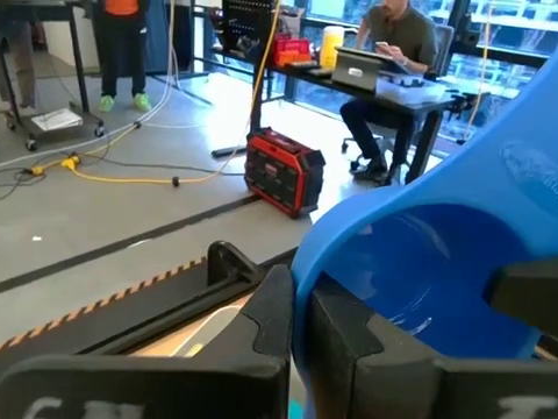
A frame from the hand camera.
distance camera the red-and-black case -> approximately 2.17 m
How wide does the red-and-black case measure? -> approximately 0.40 m
